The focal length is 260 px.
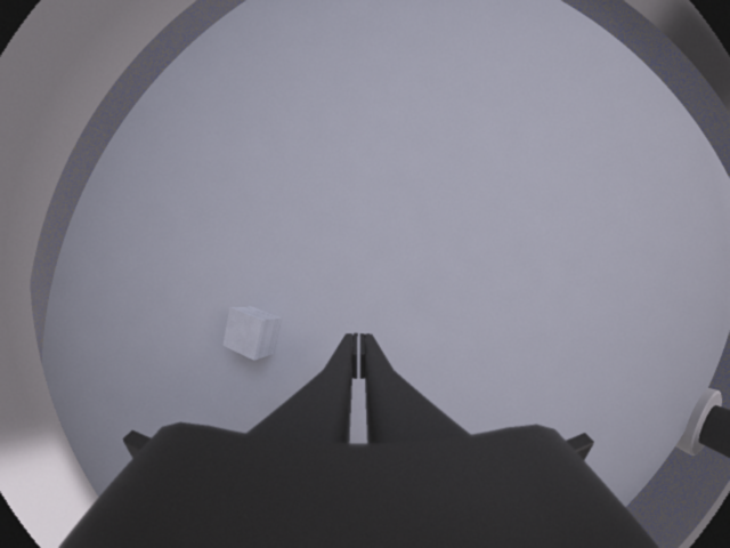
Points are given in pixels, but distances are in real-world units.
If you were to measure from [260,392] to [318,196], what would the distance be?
0.17 m

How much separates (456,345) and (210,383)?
21.8cm

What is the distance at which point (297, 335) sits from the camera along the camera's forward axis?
193 millimetres

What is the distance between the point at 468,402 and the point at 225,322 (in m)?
0.21

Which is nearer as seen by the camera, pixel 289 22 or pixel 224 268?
pixel 224 268

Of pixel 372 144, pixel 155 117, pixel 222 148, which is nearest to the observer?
pixel 372 144

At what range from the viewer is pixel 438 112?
0.626 ft

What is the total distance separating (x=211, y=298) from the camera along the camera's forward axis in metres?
0.21

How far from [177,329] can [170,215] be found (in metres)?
0.12

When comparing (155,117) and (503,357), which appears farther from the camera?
(155,117)

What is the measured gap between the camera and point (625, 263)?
0.15 metres

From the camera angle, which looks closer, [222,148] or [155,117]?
[222,148]

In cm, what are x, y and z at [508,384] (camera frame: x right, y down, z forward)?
(10.5, 8.1, 16.2)

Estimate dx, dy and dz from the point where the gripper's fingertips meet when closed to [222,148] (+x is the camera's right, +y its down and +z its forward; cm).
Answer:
(-14.5, -16.8, 8.8)

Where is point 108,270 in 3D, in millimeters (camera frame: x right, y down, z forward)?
(-370, -6, 254)

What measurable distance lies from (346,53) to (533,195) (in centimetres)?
23.8

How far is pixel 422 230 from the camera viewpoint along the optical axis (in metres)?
0.18

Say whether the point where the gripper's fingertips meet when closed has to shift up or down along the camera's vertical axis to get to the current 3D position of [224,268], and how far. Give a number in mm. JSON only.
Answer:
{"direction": "up", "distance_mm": 42}

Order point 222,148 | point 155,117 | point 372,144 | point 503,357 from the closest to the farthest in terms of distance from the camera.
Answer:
point 503,357
point 372,144
point 222,148
point 155,117

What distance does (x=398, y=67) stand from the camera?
0.20 m

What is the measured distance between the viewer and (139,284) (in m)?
0.23

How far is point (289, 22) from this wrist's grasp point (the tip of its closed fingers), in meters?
0.42

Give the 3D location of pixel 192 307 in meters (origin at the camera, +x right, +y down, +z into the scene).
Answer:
(-0.165, 0.032, 0.214)

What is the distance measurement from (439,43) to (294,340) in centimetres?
32.5

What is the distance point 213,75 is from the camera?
9.93 inches

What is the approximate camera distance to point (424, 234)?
0.18 metres

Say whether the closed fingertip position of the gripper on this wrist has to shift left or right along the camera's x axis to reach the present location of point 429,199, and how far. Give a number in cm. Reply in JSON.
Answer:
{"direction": "right", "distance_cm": 5.1}
